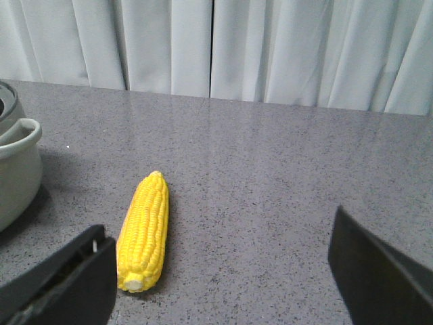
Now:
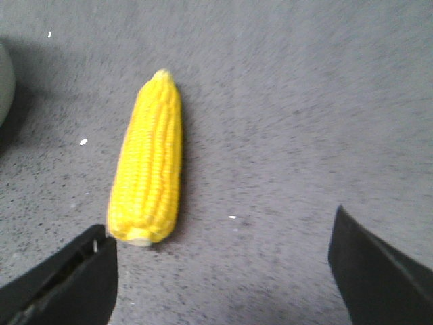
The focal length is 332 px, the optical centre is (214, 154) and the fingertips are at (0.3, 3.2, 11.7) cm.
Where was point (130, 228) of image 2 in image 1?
[128, 272]
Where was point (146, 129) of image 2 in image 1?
[144, 206]
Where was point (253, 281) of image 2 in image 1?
[218, 320]
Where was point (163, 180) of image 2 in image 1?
[155, 239]
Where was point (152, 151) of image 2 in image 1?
[148, 220]
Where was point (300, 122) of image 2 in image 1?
[256, 210]
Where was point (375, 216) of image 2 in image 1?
[310, 274]
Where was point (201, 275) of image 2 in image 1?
[178, 317]
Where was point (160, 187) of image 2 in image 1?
[153, 243]
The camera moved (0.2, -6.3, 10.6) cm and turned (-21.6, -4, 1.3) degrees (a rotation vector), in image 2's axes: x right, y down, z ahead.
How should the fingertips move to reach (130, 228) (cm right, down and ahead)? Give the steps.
Match in image 1: (128, 272)
Lens distortion: small
With the camera's turn undone = (128, 272) rotated by (21.6, 4, -1.3) degrees = (158, 143)
Disparity in y = 143 - 228 = -85 px
Pixels from centre = 143 - 154 = -11 px
Depth = (focal length × move down - pixels from centre × move ahead) / disparity = (332 × (-6.3) - (-11) × 10.6) / (-85) = (-2091.6 - (-116.6)) / (-85) = -1975 / (-85) = 23.2 cm
Right of the camera = (x - centre x) × depth / focal length = (130 - 214) × 23.2 / 332 = -5.9 cm
Down from the camera = (y - centre y) × depth / focal length = (228 - 154) × 23.2 / 332 = 5.2 cm
From the fingertips = (right, down, depth) - fingertips = (-5.9, 5.2, 23.2) - (0.3, 3.2, 11.7) = (-6.2, 2.0, 11.5) cm
Between the fingers? no
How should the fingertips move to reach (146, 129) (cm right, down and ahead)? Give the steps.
Match in image 1: (144, 206)
Lens distortion: small
With the camera's turn undone = (144, 206) rotated by (21.6, 4, -1.3) degrees = (167, 81)
Disparity in y = 81 - 129 = -48 px
Pixels from centre = 81 - 154 = -73 px
Depth = (focal length × move down - pixels from centre × move ahead) / disparity = (332 × (-6.3) - (-73) × 10.6) / (-48) = (-2091.6 - (-773.8)) / (-48) = -1317.8 / (-48) = 27.5 cm
Right of the camera = (x - centre x) × depth / focal length = (146 - 214) × 27.5 / 332 = -5.6 cm
Down from the camera = (y - centre y) × depth / focal length = (129 - 154) × 27.5 / 332 = -2.1 cm
From the fingertips = (right, down, depth) - fingertips = (-5.6, -2.1, 27.5) - (0.3, 3.2, 11.7) = (-5.9, -5.3, 15.8) cm
Between the fingers? no
